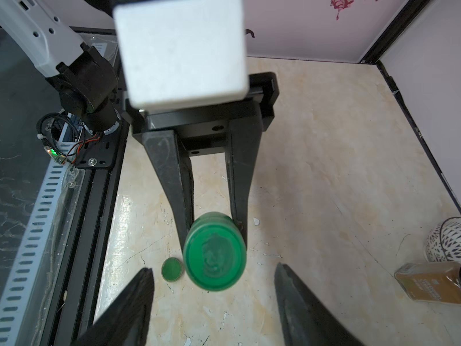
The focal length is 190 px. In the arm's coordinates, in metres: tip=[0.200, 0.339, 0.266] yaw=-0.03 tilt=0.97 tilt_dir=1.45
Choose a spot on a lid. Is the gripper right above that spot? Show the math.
Lid: at (214, 257)
Spot straight below the gripper: (214, 277)
Error right in the image ≈ 0.000 m
Error up in the image ≈ 0.008 m
Image right, in the arm's axes = (cos(yaw), sin(yaw)) = (cos(-0.03), sin(-0.03)) = (1.000, -0.030)
Image up, in the arm's axes = (-sin(yaw), cos(yaw)) = (0.030, 1.000)
Move = error right × image right + error up × image up = 0.000 × (1.000, -0.030) + 0.008 × (0.030, 1.000) = (0.000, 0.008) m
Target = tip + move = (0.200, 0.339) + (0.000, 0.008) = (0.200, 0.347) m
Length of the move = √(0.000² + 0.008²) = 0.008 m
Lined up (within 0.02 m)? 0.008 < 0.02, so yes
